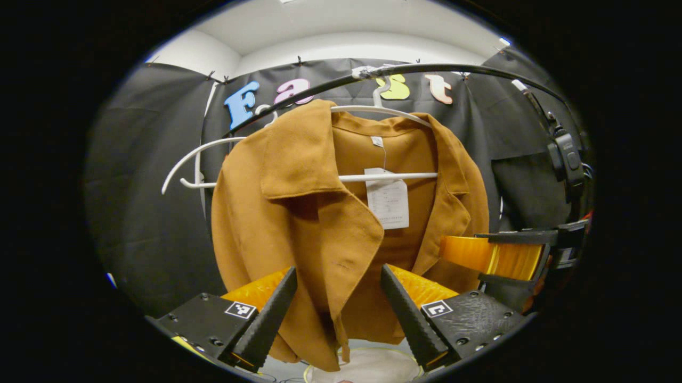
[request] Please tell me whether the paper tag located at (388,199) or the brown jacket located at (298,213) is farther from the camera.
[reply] The paper tag is farther.
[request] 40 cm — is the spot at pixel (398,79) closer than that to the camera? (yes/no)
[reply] No
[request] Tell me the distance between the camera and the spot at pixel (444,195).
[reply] Somewhere near 18 cm.
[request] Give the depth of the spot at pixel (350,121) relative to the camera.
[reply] The camera is 19 cm from the spot at pixel (350,121).
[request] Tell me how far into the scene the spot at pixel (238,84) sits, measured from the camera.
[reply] The depth is 76 cm.
